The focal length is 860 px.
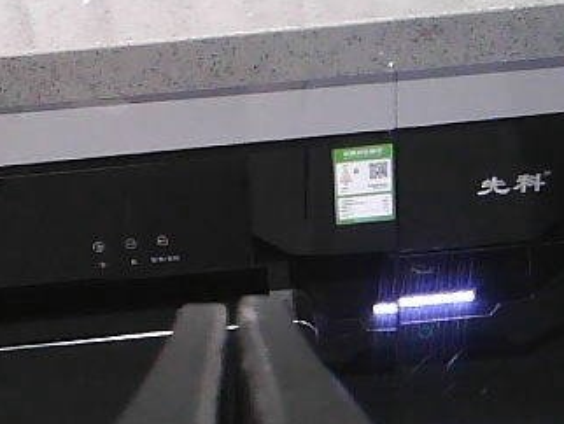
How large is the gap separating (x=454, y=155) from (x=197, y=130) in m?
0.191

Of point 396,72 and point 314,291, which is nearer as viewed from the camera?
point 396,72

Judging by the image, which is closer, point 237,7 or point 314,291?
point 237,7

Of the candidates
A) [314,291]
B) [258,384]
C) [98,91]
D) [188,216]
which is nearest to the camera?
[258,384]

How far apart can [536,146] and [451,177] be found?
6.5 cm

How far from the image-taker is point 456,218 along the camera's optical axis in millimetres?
684

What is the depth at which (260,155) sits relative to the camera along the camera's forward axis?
2.102ft

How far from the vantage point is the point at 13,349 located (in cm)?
67.8

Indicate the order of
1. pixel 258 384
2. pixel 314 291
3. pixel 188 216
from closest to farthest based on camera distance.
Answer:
pixel 258 384 < pixel 188 216 < pixel 314 291

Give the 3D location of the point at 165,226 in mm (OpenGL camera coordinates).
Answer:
(-89, -12, -665)

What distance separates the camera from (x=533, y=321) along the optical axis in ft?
2.352

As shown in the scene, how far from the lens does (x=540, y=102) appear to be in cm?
63.1

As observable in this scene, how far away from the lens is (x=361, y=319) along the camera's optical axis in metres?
0.725

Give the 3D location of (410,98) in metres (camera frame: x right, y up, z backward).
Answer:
(0.092, 0.081, -0.626)

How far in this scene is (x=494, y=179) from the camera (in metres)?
0.657

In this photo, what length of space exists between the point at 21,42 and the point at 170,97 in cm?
11.2

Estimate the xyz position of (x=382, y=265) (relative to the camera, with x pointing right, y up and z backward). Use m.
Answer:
(0.079, -0.042, -0.699)

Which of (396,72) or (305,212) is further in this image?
(305,212)

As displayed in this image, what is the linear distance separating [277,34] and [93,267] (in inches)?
9.35

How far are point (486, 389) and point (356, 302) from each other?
0.455ft

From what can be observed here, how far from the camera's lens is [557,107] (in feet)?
2.045

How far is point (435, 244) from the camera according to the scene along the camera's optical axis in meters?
0.693
